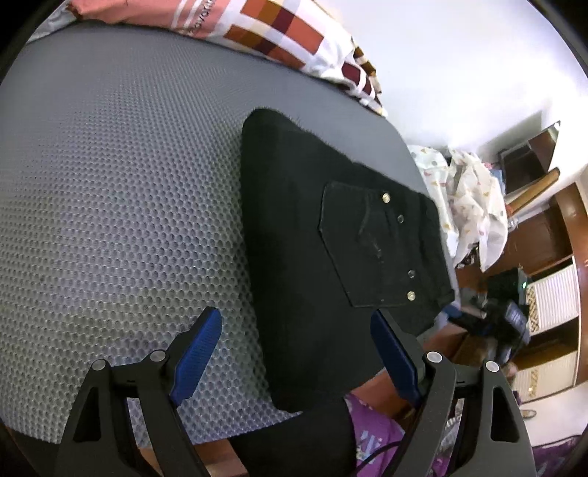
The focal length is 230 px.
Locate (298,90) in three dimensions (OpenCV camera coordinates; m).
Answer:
(0.006, -0.272, 0.320)

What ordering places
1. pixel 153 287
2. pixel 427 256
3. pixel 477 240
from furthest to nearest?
1. pixel 477 240
2. pixel 427 256
3. pixel 153 287

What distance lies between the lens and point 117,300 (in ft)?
0.341

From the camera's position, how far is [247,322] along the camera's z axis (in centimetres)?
15.1

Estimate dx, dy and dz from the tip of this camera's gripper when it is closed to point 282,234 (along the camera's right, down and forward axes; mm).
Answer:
(-8, -44, 21)

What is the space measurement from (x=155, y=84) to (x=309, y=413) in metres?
0.357

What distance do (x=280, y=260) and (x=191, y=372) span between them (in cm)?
9.1

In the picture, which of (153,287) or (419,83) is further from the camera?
(419,83)

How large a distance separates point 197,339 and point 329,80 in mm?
517

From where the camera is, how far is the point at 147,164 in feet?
0.461

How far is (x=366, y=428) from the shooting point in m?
0.171

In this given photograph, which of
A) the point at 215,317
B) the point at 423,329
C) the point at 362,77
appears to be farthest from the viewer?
the point at 362,77

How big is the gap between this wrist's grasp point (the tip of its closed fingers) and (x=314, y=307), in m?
0.021

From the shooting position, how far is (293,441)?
135 mm

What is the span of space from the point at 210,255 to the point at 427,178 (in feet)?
3.015

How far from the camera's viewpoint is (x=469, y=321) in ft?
0.870

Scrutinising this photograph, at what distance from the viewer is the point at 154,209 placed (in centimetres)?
13.6

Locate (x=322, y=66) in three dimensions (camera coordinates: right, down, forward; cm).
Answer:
(5.7, -36.6, 34.6)

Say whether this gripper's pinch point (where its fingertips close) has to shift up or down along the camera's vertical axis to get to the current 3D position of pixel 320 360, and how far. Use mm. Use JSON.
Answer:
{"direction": "down", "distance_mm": 40}

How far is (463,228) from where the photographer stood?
0.749m

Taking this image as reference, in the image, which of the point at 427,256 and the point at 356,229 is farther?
the point at 427,256

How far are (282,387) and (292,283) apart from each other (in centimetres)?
6.9

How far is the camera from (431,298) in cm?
22.8

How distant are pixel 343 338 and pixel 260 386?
6.9 centimetres

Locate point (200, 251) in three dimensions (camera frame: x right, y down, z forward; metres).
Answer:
(-0.066, 0.003, 0.148)

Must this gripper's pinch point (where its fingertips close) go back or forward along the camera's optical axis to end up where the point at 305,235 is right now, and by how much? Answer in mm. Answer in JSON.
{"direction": "forward", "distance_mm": 31}

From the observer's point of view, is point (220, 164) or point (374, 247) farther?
point (374, 247)
